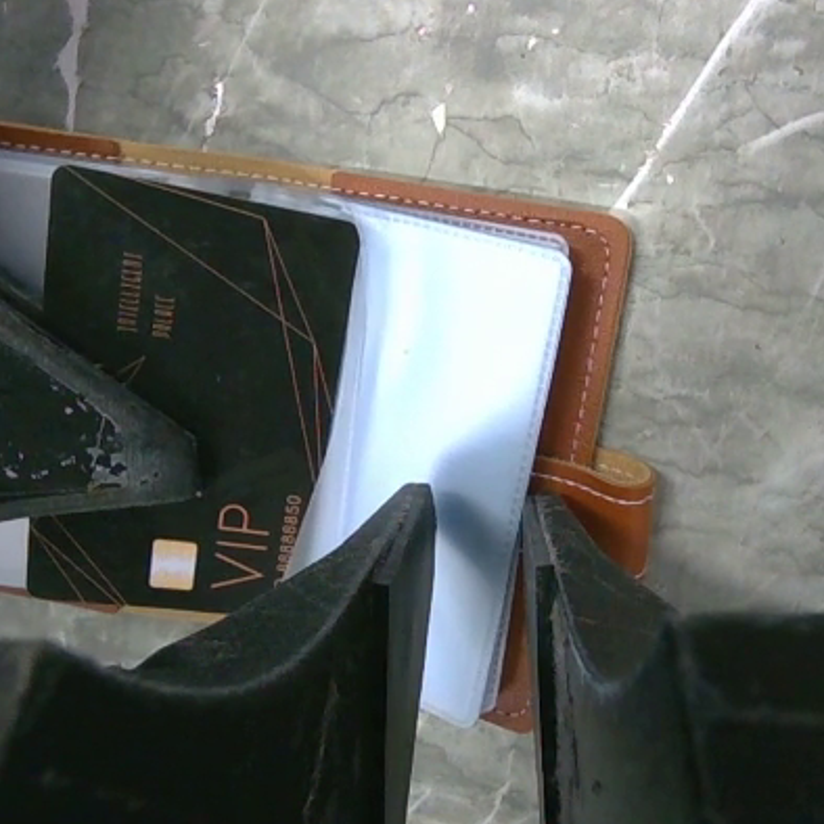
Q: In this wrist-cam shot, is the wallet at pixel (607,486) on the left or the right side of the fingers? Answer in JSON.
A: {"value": "right"}
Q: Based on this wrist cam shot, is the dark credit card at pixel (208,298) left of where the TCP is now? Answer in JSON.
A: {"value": true}
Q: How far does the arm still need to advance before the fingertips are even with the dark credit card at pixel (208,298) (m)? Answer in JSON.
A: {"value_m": 0.031}
